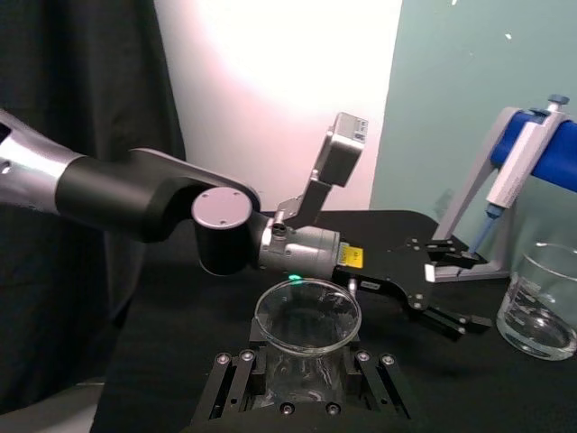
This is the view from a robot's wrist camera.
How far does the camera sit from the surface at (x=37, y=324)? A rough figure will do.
78 centimeters

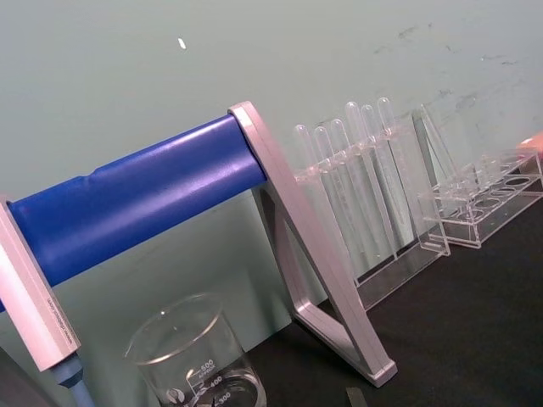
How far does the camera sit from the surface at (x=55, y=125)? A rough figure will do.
36 centimeters

